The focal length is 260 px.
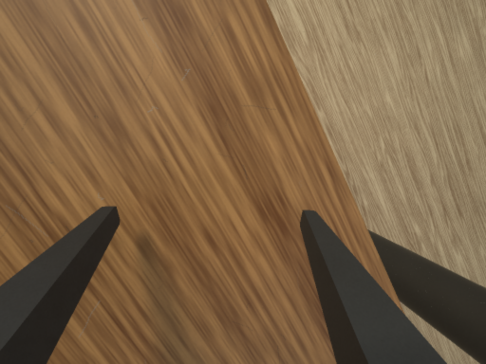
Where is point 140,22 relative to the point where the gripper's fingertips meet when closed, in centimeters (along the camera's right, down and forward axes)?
(-3.2, -8.8, 0.1)

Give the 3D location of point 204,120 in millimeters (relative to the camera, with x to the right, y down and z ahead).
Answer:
(-19, -30, 127)

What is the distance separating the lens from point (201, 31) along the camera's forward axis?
121 mm

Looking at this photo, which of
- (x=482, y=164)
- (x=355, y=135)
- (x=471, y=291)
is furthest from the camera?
(x=482, y=164)

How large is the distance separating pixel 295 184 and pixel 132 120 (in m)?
0.089

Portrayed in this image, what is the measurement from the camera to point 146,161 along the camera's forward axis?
0.410ft

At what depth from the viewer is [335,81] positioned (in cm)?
85.1

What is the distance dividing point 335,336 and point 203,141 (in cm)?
9.7

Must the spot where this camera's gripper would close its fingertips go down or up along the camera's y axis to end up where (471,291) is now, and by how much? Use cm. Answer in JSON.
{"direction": "down", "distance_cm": 13.3}

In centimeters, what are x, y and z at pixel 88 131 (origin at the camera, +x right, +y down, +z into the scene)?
(-7.2, -2.4, 11.9)

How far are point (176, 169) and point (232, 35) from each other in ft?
0.231

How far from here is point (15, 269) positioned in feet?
0.399

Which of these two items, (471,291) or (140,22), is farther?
(471,291)

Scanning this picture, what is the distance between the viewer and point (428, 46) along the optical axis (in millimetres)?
891

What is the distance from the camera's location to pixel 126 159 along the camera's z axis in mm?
123

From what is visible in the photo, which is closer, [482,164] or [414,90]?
[414,90]

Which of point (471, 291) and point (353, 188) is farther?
point (353, 188)

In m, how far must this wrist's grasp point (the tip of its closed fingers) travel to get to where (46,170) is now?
0.079

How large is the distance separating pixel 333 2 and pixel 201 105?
925 mm

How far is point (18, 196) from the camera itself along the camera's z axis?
4.62 inches

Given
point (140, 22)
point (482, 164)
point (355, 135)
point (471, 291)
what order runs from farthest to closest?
point (482, 164) → point (355, 135) → point (471, 291) → point (140, 22)

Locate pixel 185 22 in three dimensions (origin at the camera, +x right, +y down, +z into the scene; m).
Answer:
(-0.027, -0.075, 0.119)

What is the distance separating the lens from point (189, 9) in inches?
4.67

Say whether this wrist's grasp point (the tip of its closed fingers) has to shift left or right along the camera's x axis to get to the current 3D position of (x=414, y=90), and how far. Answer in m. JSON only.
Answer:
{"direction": "right", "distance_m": 0.622}

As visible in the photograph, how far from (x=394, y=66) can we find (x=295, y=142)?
0.969 metres

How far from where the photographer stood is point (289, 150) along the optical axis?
0.448ft

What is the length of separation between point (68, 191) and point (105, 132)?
3.3 centimetres
